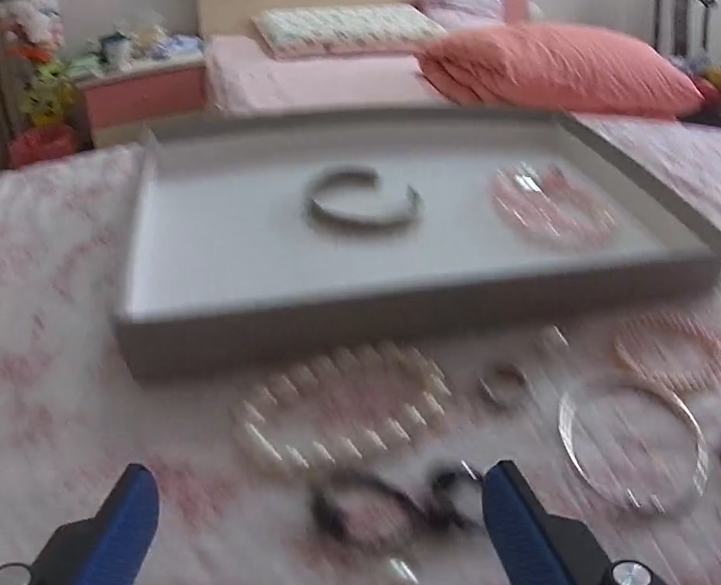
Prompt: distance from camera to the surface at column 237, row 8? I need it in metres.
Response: In this image, the depth of the surface at column 237, row 8 is roughly 1.87 meters.

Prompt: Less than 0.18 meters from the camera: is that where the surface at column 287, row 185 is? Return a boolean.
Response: false

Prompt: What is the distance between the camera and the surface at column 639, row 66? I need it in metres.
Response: Along the camera's viewing axis, the surface at column 639, row 66 is 1.22 meters out.

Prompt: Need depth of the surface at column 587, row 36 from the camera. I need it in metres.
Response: Measured from the camera, the surface at column 587, row 36 is 1.27 meters away.

